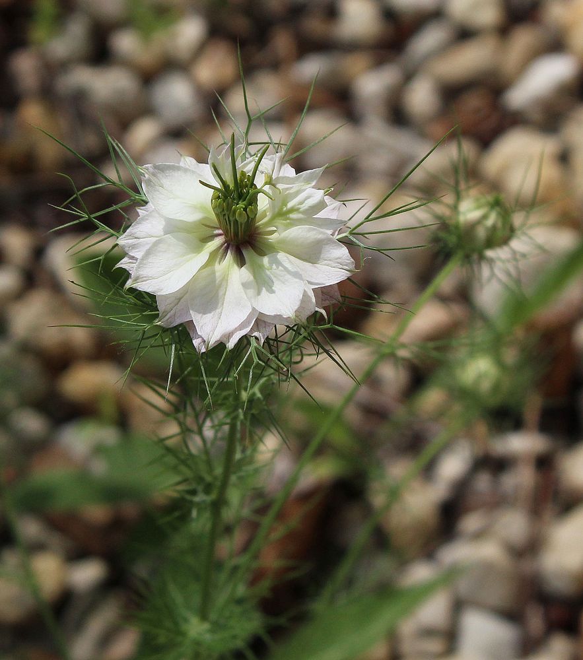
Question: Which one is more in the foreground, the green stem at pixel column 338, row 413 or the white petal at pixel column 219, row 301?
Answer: white petal

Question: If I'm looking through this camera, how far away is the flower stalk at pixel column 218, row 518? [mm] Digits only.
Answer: 229

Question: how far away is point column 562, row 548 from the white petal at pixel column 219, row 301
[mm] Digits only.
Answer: 217

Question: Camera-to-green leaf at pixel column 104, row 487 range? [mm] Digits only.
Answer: 361

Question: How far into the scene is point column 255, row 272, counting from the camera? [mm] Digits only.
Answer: 196

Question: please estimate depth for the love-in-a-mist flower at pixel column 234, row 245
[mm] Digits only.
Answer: 202

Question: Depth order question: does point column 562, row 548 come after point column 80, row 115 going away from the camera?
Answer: no

